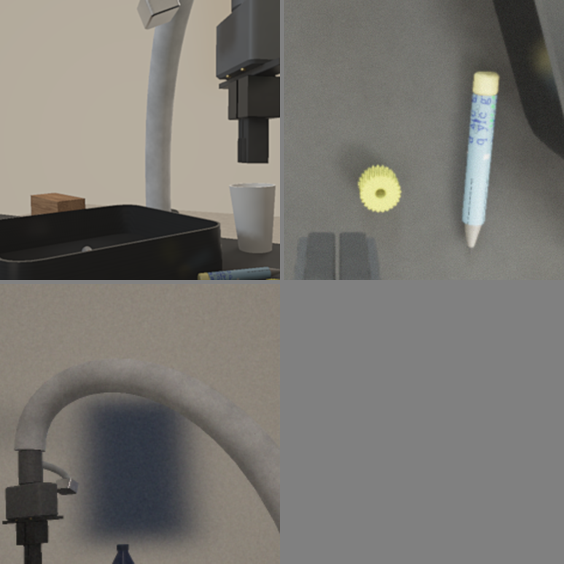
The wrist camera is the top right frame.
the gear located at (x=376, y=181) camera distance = 28 cm.
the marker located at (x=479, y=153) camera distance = 29 cm.
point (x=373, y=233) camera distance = 30 cm.
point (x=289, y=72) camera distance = 27 cm.
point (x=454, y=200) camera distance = 30 cm.
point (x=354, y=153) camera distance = 29 cm.
